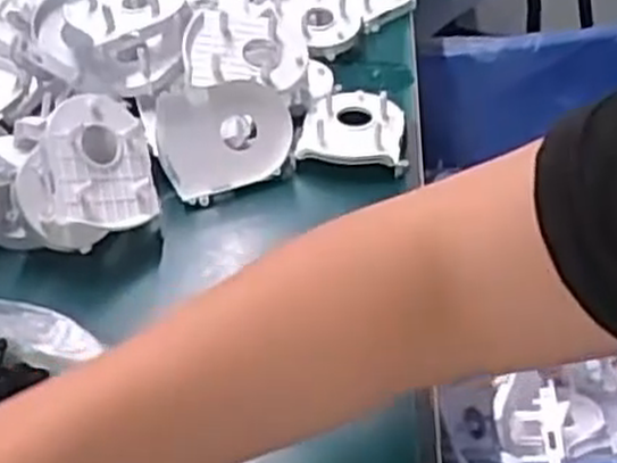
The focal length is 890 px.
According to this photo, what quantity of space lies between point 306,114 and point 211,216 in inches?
4.33

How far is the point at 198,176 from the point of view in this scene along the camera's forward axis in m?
0.543

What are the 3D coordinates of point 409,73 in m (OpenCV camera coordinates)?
(0.071, -0.114, 0.639)

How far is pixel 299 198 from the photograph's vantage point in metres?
0.552

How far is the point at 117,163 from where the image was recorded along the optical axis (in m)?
0.503

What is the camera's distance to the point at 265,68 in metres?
0.571

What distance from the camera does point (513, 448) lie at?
2.093ft

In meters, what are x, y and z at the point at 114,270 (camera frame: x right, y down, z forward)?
(-0.113, 0.021, 0.508)

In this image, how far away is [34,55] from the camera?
563 mm

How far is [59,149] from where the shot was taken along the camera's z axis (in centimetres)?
48.1

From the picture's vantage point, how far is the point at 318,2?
0.675 meters

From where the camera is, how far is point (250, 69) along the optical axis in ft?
1.892

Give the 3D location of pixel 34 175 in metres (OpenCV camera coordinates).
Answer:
(-0.154, -0.032, 0.487)
